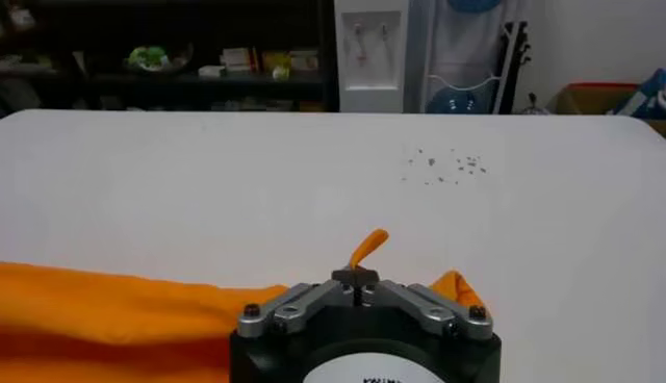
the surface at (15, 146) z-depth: 0.61 m
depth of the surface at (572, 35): 1.62 m
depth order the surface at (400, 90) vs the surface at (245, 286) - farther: the surface at (400, 90)
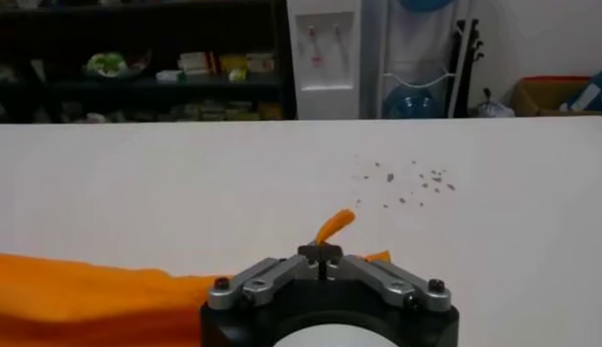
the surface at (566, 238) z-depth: 0.31 m
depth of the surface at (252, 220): 0.36 m
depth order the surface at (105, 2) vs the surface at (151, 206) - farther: the surface at (105, 2)
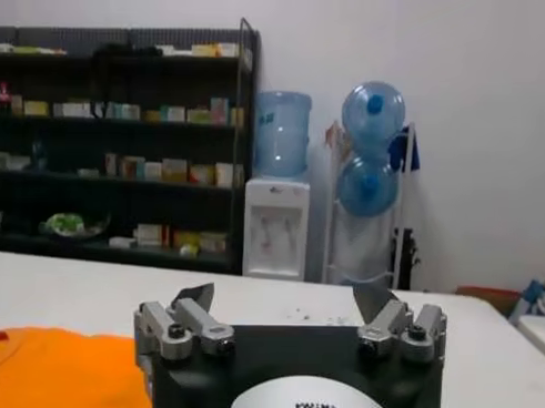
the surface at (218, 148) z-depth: 2.06 m
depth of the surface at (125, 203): 2.17 m
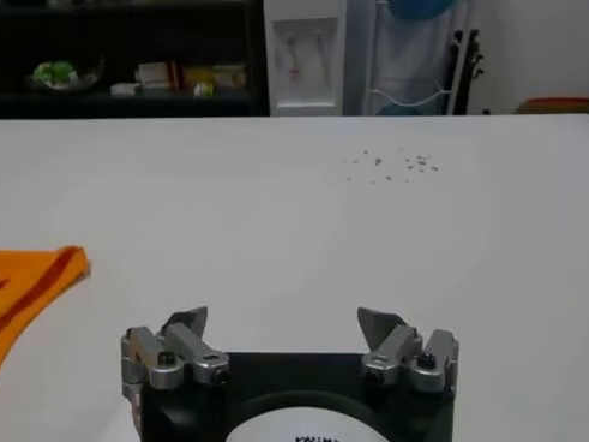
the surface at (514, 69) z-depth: 1.81 m
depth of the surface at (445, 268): 0.36 m
